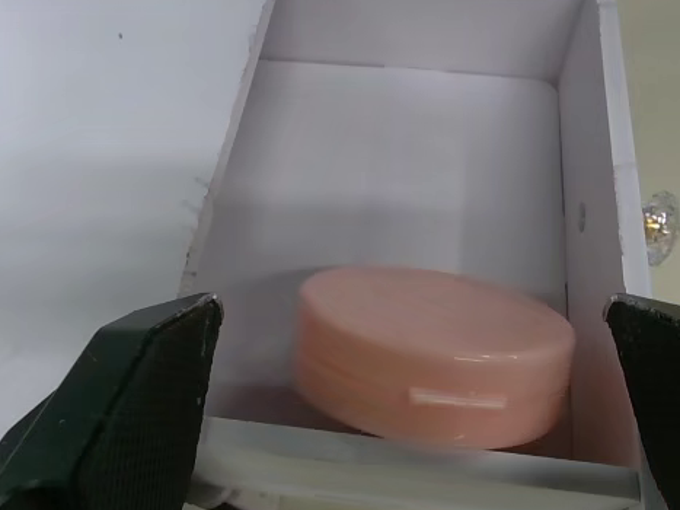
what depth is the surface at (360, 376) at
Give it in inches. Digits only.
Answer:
4
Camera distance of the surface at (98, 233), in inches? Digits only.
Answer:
5
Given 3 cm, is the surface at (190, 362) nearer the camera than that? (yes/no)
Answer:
no
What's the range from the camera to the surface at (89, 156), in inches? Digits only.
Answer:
5
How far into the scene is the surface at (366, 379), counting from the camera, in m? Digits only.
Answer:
0.10
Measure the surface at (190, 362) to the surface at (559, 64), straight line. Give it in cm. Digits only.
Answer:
16
